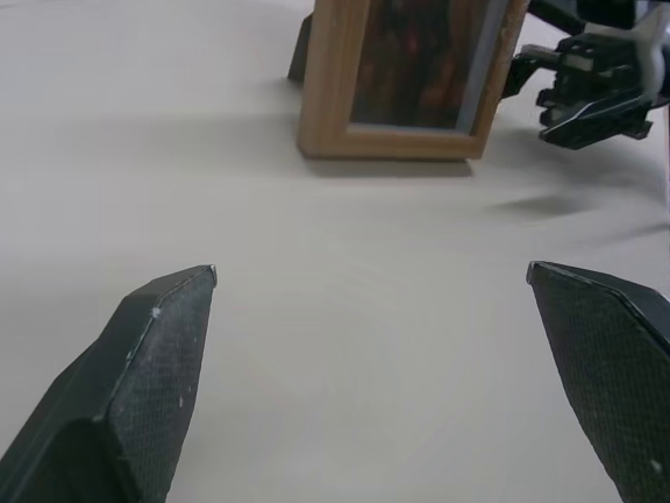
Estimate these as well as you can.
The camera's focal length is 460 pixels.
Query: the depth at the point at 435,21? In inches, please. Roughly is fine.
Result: approx. 9 inches
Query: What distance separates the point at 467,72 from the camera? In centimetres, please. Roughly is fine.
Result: approx. 26 centimetres
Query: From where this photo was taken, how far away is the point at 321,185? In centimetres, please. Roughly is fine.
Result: approx. 23 centimetres
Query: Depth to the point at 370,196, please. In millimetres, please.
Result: approx. 238 millimetres
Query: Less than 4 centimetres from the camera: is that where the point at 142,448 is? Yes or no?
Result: no
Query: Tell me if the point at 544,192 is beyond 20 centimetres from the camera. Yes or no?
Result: yes
